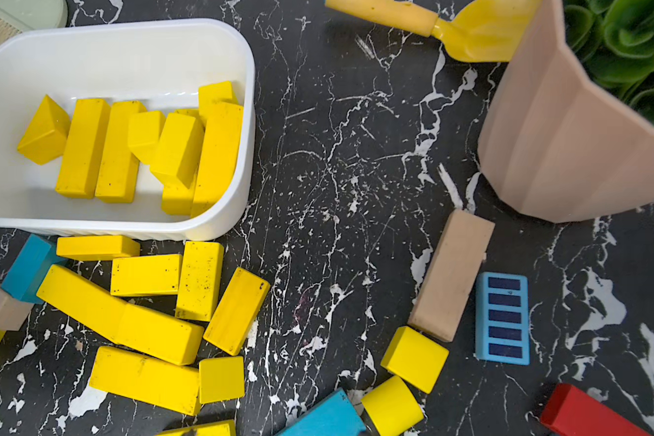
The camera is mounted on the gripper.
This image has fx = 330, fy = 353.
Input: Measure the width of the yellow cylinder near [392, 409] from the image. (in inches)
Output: 1.2 in
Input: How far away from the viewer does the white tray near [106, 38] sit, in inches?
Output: 10.9 in
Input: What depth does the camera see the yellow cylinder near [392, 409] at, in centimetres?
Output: 21.7 cm
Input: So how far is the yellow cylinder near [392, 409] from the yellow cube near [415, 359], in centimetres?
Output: 3.3 cm
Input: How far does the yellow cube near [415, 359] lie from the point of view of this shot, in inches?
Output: 8.6 in
